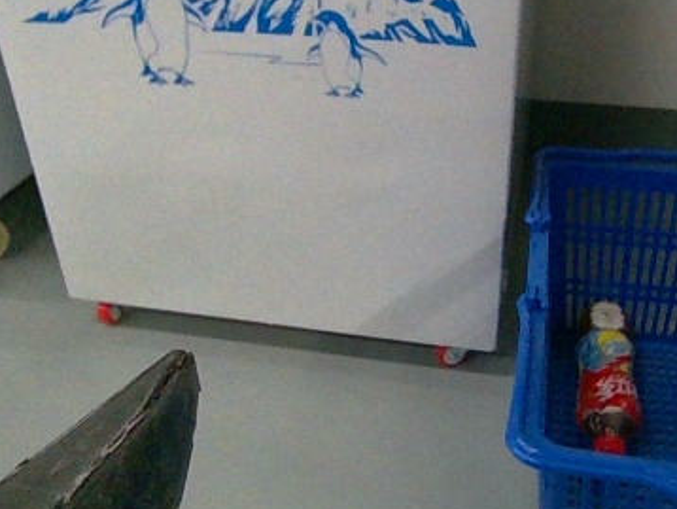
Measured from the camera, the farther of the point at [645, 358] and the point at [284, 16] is the point at [645, 358].
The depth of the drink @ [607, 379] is 77.4 centimetres.
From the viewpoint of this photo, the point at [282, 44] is 69.2 centimetres away.
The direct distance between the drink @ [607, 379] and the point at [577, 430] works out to 6.2 centimetres.
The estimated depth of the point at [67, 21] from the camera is 74.4 centimetres.
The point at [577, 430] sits 77.2 centimetres from the camera.
